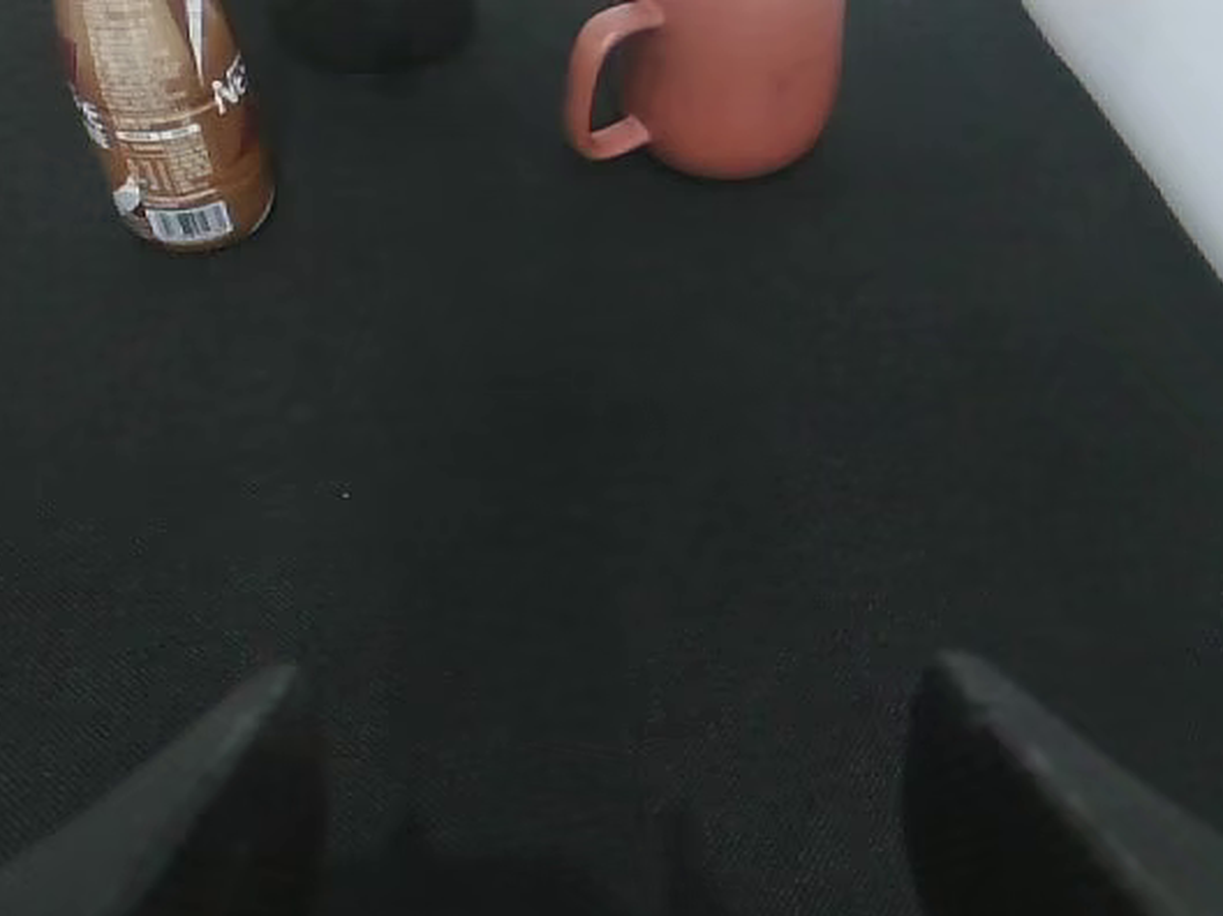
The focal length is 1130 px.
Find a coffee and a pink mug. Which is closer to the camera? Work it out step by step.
Coffee: at (158, 75), depth ≈ 36.8 cm
Pink mug: at (729, 79), depth ≈ 42.5 cm
Comparison: 36.8 < 42.5
Closer to the camera: coffee
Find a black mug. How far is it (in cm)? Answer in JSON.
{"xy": [347, 35], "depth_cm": 47.3}
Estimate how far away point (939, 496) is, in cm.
35.8
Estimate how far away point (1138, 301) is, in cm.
40.0
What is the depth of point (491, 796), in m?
0.306
